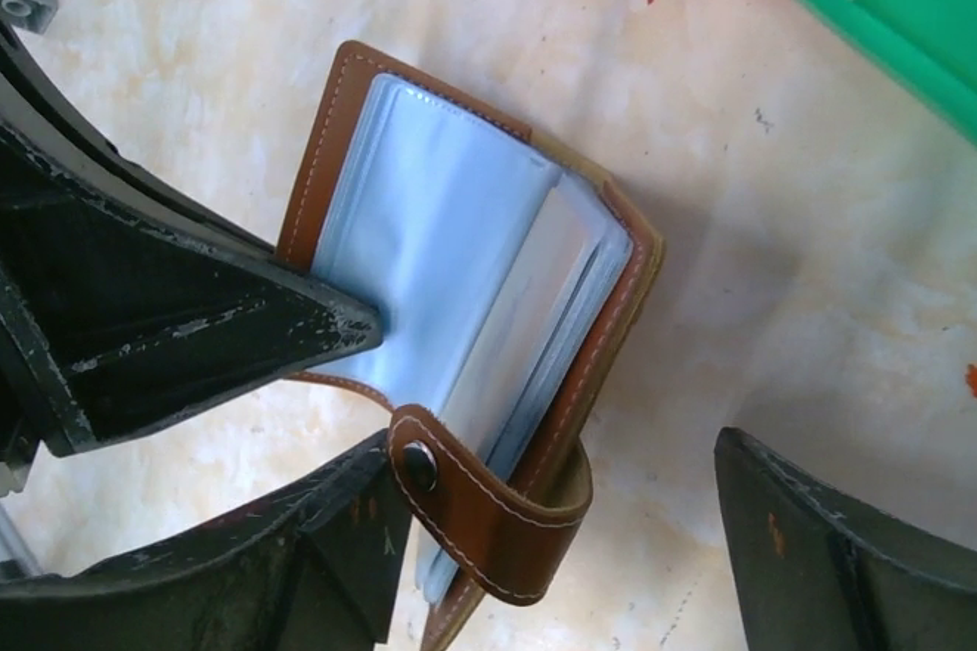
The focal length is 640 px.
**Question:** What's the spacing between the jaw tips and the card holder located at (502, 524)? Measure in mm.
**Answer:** The distance separating the card holder from the fingertips is 35 millimetres.

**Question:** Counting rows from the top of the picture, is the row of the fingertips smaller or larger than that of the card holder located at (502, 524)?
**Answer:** The row number is smaller for the fingertips.

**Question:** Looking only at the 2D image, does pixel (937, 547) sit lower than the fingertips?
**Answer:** Yes.

